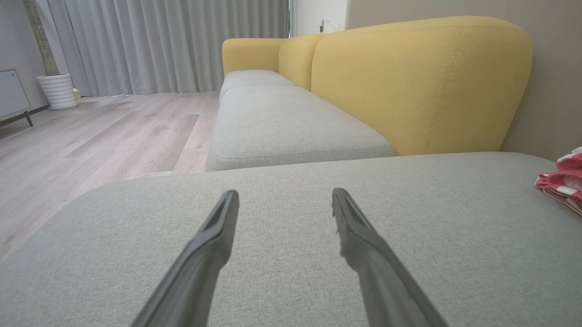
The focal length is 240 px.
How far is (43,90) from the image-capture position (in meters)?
2.476

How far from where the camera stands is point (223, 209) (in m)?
0.093

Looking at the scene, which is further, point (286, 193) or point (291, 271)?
point (286, 193)

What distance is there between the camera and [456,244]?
0.277 m

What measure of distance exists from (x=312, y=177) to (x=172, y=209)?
0.775 feet

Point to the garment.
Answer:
(573,177)

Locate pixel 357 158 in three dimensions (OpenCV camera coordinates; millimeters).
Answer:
(190, -14, 688)

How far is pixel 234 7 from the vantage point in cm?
323.5

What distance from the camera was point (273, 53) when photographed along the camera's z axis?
270.1cm

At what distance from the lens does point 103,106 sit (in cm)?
267.4

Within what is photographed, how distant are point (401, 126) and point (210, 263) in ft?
2.586

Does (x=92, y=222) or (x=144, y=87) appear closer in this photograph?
(x=92, y=222)

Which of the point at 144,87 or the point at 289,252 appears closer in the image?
the point at 289,252

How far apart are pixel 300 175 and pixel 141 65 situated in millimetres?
3774

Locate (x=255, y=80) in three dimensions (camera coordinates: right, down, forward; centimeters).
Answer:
(-27.6, -64.9, 187.9)

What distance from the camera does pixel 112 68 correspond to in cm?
320.6

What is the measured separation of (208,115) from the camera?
231.1 cm

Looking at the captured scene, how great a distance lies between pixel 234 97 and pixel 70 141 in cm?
140.3
